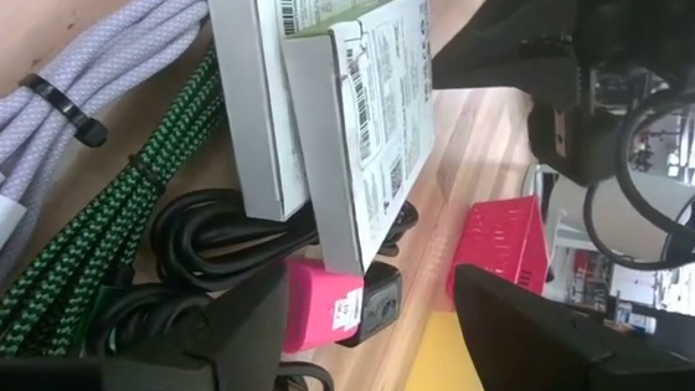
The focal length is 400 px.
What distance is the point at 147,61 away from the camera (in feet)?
0.337

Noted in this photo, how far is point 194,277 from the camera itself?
12.0 centimetres

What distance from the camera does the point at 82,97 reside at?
93mm

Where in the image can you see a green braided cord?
[87,251]

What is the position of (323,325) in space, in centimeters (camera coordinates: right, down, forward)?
(-0.9, 5.0, 15.2)

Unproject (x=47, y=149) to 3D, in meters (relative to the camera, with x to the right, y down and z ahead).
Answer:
(-0.070, -0.011, 0.091)

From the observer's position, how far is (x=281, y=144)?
0.395 feet

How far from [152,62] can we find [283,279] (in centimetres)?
6.5

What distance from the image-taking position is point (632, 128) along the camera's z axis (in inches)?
8.59

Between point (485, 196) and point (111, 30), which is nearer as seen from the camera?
point (111, 30)

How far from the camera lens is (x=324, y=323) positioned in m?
0.152

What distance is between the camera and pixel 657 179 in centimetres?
49.3

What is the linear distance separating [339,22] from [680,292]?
13.950 ft

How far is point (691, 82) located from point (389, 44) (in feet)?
0.449

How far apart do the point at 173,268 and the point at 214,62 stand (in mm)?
63

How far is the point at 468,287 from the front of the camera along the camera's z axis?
9.7 centimetres

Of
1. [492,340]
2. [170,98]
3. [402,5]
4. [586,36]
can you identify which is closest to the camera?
[492,340]

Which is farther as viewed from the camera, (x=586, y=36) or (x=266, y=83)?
(x=586, y=36)
